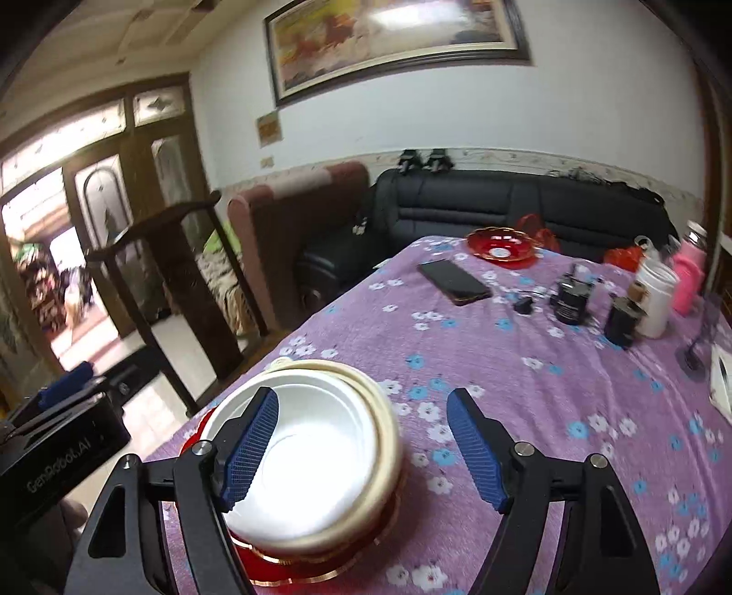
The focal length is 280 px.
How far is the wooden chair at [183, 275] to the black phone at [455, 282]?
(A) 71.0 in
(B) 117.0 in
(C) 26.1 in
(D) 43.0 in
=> (C) 26.1 in
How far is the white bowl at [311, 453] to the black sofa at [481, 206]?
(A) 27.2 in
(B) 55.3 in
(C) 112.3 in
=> (B) 55.3 in
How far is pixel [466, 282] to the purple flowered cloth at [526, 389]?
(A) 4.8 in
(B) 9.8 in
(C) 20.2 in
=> (B) 9.8 in
